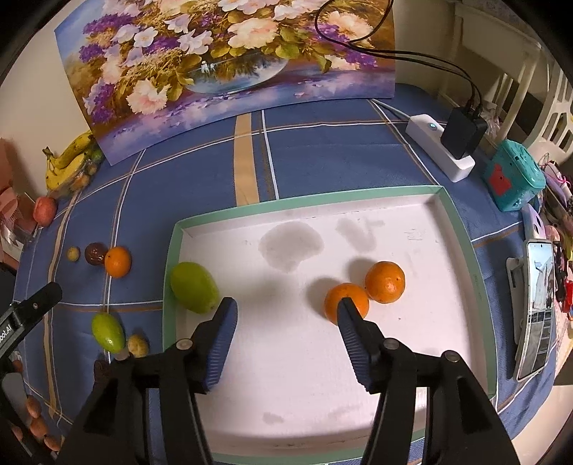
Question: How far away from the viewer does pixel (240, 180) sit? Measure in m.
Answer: Roughly 0.245 metres.

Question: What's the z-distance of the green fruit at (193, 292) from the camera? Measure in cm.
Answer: I'd say 16.6 centimetres.

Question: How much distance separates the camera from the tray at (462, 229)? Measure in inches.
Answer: Estimated at 6.5 inches.

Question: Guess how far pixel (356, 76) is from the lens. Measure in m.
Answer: Maybe 0.276 metres.

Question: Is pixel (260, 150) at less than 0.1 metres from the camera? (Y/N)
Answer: N

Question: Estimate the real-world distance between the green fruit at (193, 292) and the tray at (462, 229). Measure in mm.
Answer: roughly 257 millimetres

